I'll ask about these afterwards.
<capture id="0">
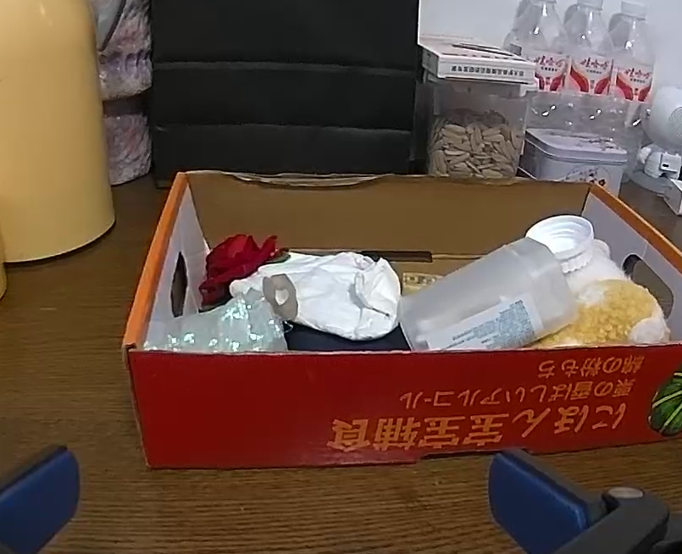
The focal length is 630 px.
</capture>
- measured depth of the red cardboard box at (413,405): 28 centimeters
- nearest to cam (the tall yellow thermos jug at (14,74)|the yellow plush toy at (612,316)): the yellow plush toy
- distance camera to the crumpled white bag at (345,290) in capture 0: 35 centimeters
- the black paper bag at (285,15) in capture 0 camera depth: 56 centimeters
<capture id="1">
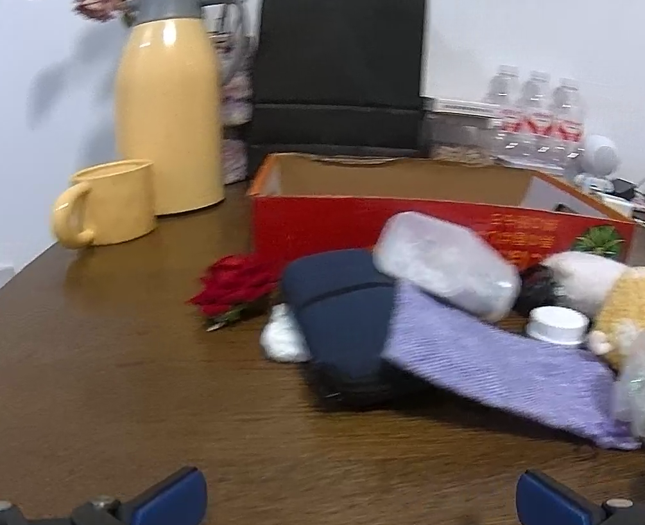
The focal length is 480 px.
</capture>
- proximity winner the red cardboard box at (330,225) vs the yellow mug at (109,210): the red cardboard box
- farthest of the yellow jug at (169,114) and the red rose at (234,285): the yellow jug
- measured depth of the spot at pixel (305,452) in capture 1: 20 centimeters
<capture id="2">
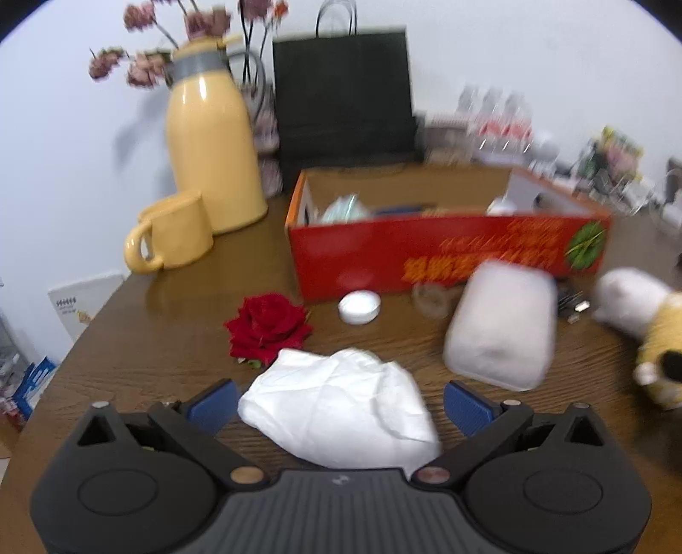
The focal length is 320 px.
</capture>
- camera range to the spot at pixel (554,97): 54 centimeters
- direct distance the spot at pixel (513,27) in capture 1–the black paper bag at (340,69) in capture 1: 35 centimeters
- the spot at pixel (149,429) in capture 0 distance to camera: 27 centimeters
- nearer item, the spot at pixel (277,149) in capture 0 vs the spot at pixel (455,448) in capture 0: the spot at pixel (455,448) in capture 0
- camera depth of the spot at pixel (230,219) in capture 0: 47 centimeters
